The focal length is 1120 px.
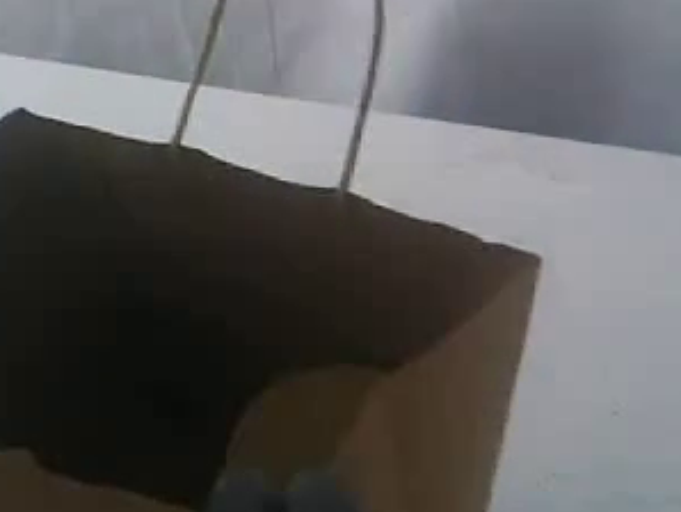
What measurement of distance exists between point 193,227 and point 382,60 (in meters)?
0.452

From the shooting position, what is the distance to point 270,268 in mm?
456

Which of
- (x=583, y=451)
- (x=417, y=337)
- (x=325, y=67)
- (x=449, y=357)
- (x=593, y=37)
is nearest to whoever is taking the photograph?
(x=449, y=357)

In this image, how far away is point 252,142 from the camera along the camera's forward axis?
2.682 ft

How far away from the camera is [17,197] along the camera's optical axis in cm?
46.0

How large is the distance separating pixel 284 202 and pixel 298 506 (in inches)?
12.29

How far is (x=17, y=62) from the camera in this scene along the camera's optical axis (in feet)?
2.965

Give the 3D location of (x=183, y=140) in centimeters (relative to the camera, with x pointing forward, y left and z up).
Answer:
(82.5, 11.6, 8.5)

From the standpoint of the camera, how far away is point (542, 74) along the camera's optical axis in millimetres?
831

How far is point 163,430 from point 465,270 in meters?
0.233

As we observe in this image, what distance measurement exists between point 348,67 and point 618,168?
0.243 m

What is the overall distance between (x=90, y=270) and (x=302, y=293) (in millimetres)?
104

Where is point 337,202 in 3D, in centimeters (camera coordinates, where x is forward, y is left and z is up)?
(40.0, 0.1, 1.9)

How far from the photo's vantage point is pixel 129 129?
2.751 feet

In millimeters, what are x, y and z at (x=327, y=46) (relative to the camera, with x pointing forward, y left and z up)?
(896, 10, 166)

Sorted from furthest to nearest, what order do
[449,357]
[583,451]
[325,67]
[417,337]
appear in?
[325,67] > [583,451] > [417,337] > [449,357]

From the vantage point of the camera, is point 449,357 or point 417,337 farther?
point 417,337

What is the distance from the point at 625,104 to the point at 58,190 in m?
0.489

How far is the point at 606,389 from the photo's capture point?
0.651m

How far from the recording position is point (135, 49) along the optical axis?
3.208ft

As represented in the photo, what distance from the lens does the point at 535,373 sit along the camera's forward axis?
26.12 inches

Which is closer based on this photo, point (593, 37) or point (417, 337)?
point (417, 337)

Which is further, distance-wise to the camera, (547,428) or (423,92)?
(423,92)
